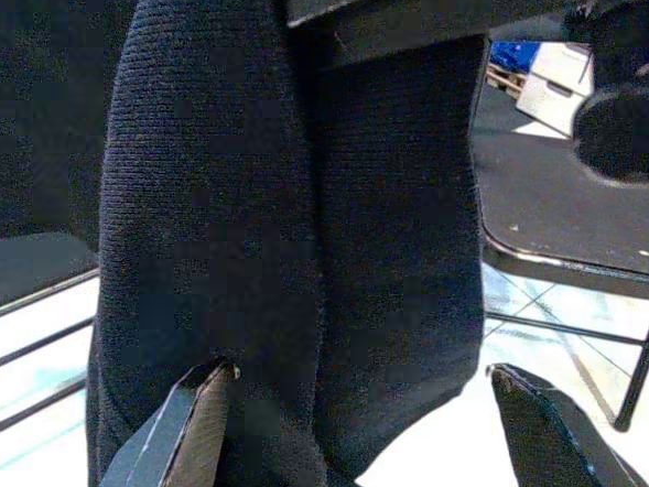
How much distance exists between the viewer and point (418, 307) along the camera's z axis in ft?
0.38

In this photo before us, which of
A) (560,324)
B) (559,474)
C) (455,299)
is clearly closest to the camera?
(559,474)

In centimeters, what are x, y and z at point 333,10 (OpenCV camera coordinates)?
(0.1, -3.5, 6.7)

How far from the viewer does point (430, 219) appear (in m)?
0.09

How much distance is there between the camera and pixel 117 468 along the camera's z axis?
2.72 inches

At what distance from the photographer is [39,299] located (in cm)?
80.9

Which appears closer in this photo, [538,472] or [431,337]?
[538,472]

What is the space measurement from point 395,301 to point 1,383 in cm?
88.2

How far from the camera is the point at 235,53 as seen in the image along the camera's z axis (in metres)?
0.07

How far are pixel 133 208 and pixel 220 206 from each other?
19 mm

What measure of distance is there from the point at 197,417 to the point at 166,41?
6.8 centimetres

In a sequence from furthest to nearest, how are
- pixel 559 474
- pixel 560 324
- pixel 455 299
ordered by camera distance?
pixel 560 324 → pixel 455 299 → pixel 559 474

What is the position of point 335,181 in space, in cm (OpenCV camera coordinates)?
(0.2, -1.3, 9.5)

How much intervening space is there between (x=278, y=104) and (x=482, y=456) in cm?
86.2

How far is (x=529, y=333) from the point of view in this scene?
0.90m

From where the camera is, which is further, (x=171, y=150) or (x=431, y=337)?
(x=431, y=337)

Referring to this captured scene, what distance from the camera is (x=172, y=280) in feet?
0.33

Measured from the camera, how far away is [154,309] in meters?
0.10

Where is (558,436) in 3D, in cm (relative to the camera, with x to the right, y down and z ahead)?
(4.2, 3.5, 8.0)

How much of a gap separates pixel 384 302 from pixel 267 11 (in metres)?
0.07

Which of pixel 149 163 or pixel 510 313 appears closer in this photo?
pixel 149 163

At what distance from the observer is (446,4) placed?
60 mm
